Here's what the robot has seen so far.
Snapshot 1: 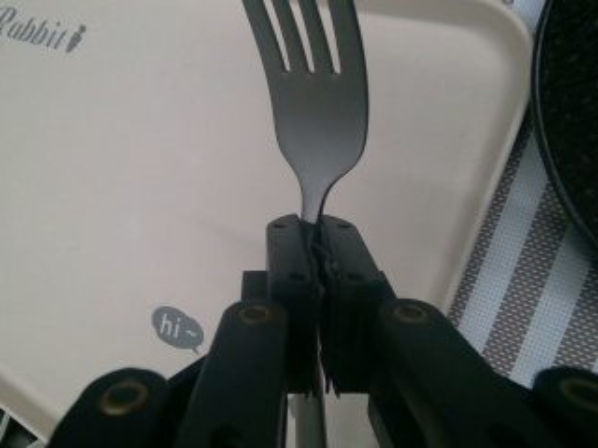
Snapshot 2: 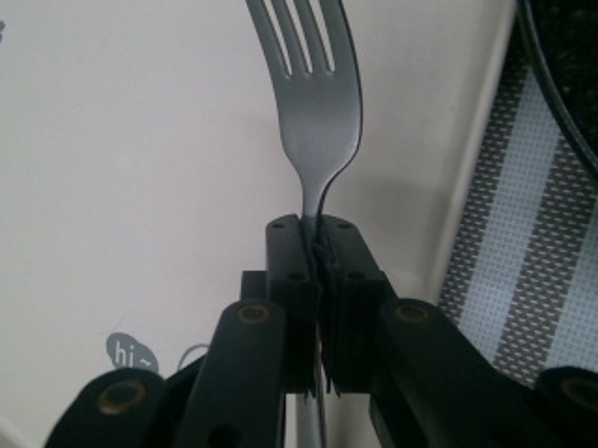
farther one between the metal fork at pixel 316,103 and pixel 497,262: pixel 497,262
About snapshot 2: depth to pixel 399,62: 12.6 cm
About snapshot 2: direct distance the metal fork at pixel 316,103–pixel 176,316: 11.1 cm
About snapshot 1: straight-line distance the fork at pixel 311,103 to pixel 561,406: 7.0 cm
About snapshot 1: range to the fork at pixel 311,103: 9.1 cm
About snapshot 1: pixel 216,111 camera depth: 20.9 cm
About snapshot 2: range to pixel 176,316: 16.3 cm
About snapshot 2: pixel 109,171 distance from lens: 17.8 cm
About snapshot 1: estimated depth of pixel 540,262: 16.2 cm
